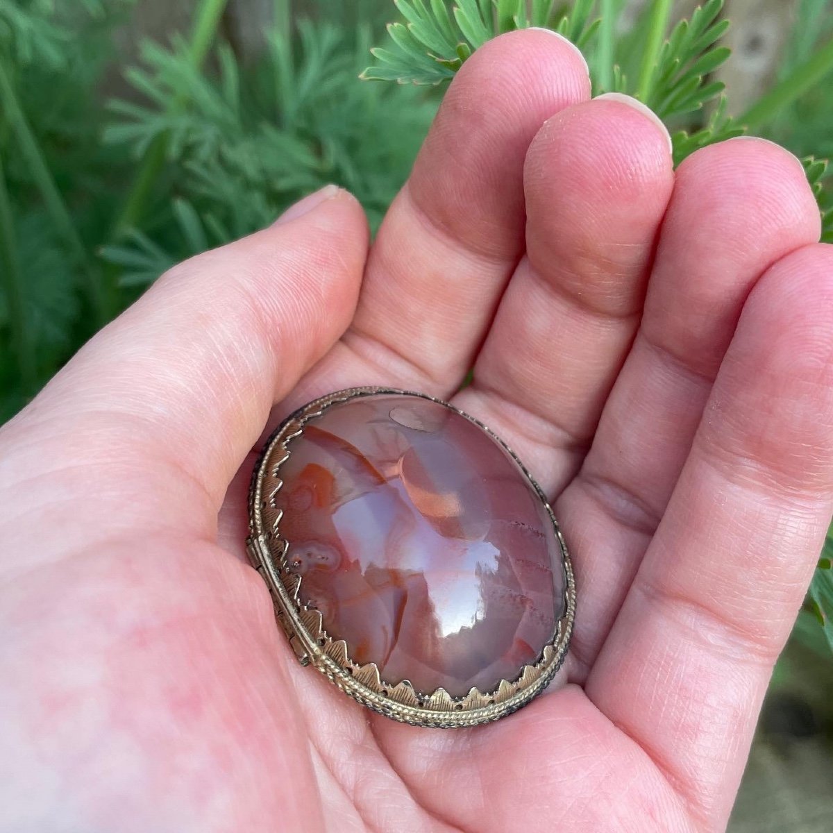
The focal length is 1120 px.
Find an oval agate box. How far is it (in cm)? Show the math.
Pixel: (411, 558)
Edge pixels: (293, 416), (528, 700)
Size in the image = sqrt((528 - 293)^2 + (700 - 416)^2) = 369 px
True size ≈ 4.3 cm
Distance from the camera = focal length * true size / size in the image = 1120 * 4.3 / 369 = 13.1 cm
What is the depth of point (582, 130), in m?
0.127
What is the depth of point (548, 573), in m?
0.137
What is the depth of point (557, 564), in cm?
13.9
